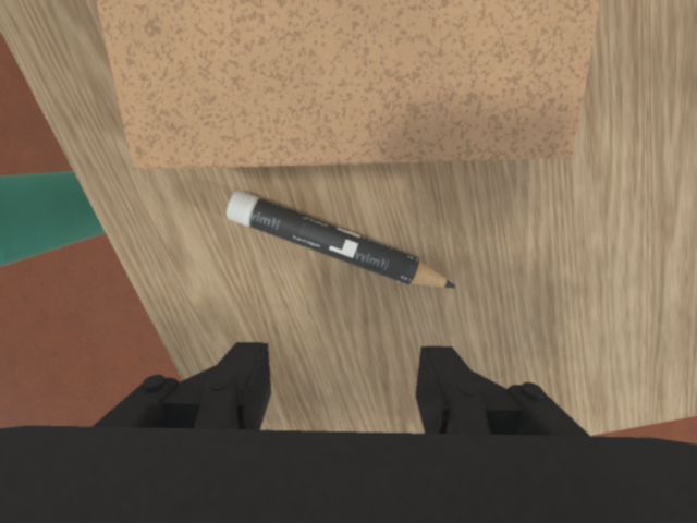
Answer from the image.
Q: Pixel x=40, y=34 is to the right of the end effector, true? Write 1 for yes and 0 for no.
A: 0
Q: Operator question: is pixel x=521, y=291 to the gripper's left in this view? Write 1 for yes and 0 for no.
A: 0
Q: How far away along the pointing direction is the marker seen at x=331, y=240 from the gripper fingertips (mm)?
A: 91 millimeters
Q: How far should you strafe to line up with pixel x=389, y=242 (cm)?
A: right by 2.6 centimeters
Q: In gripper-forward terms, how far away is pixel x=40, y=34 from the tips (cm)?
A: 11.6 centimeters
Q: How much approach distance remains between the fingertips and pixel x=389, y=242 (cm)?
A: 10.7 centimeters
